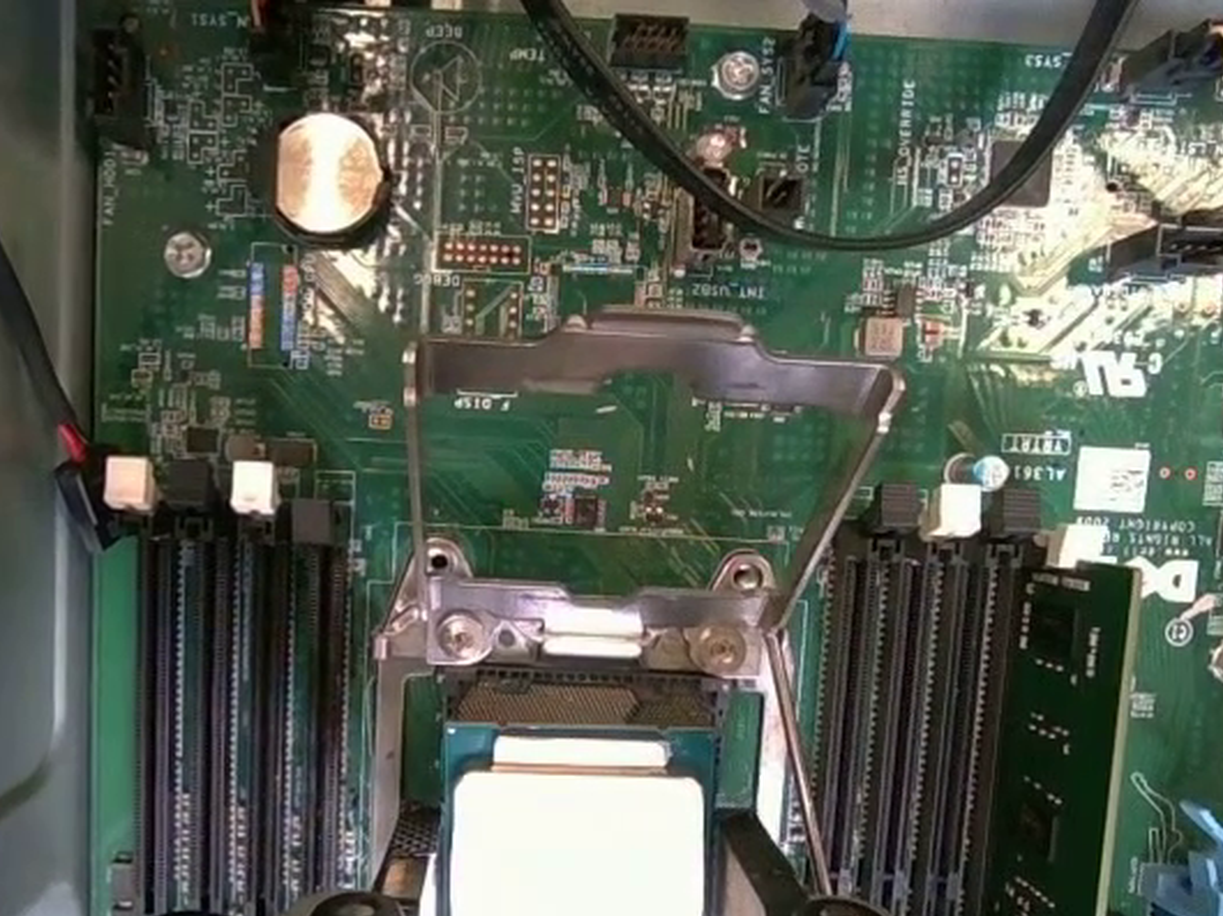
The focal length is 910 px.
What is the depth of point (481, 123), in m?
0.158
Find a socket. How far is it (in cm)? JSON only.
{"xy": [559, 693], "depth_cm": 15.8}
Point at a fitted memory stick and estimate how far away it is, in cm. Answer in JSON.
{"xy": [1060, 741], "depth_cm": 14.8}
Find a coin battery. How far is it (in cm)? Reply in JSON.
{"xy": [331, 174], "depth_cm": 15.4}
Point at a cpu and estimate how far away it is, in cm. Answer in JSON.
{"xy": [578, 889], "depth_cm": 13.9}
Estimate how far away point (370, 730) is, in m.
0.166
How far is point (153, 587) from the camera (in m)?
0.161
